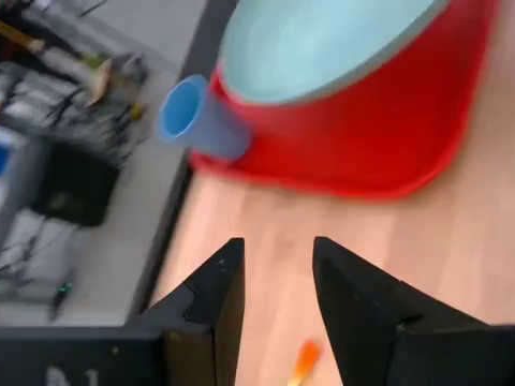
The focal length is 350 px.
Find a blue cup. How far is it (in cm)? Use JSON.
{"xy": [200, 124], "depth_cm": 37.8}
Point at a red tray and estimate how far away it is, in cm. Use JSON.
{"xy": [317, 162], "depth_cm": 38.1}
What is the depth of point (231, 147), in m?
0.431
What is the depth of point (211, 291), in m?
0.070
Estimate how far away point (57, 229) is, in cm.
280.3
